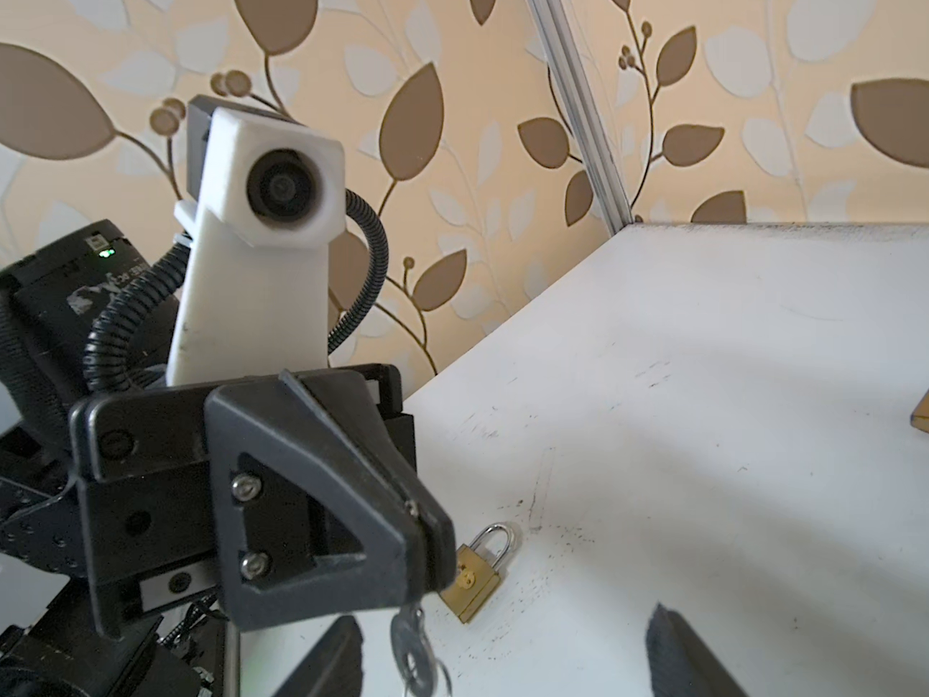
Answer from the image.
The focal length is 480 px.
From the fingertips, the distance to the small padlock seen at (477, 573) comes to 284 millimeters.
